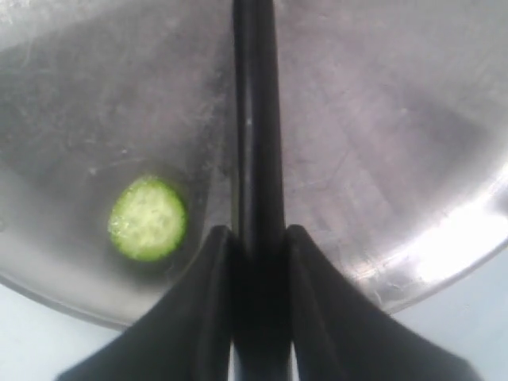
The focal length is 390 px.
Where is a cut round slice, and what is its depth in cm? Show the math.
Location: (147, 218)
Opposite edges: (123, 255), (175, 187)
Apparent size = √((175 - 123)² + (255 - 187)²) = 86 px
Actual size ≈ 2.7 cm
Depth = focal length · actual size / apparent size = 390 · 2.7 / 86 = 12.2 cm
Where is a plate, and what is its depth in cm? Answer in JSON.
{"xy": [382, 143], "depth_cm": 13.4}
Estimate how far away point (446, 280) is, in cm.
14.8
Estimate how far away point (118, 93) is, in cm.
12.4
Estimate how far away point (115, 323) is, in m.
0.141
